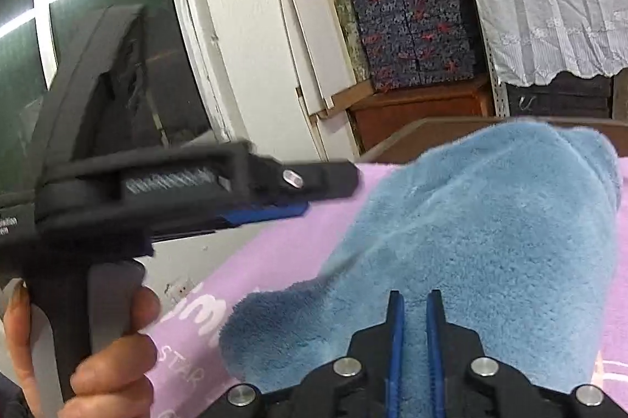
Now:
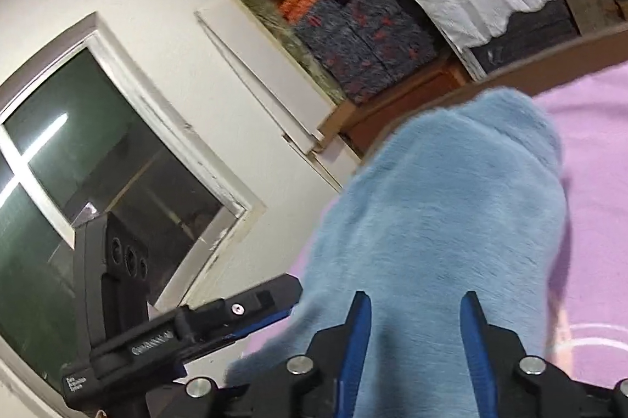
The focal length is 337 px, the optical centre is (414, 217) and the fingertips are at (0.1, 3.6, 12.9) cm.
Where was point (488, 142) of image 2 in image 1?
[578, 167]
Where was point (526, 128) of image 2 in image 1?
[605, 170]
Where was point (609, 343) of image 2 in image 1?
out of view
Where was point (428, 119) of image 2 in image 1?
[531, 125]
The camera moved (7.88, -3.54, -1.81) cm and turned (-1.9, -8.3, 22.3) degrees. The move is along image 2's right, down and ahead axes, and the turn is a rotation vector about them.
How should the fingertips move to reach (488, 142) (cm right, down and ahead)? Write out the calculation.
Same point in image 1: (578, 167)
Lens distortion: too large to triangulate
Depth ≈ 20.0 cm
Right of the camera ≈ 4.6 cm
Down from the camera ≈ -4.6 cm
From the fingertips = (right, down, depth) − fingertips = (4.6, -4.6, 20.0) − (0.1, 3.6, 12.9) = (4.5, -8.2, 7.1) cm
Between the fingers? no
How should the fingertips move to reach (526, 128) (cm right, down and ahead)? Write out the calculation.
Same point in image 1: (605, 170)
Lens distortion: too large to triangulate
Depth ≈ 21.1 cm
Right of the camera ≈ 7.5 cm
Down from the camera ≈ -6.0 cm
From the fingertips = (right, down, depth) − fingertips = (7.5, -6.0, 21.1) − (0.1, 3.6, 12.9) = (7.4, -9.6, 8.2) cm
Between the fingers? no
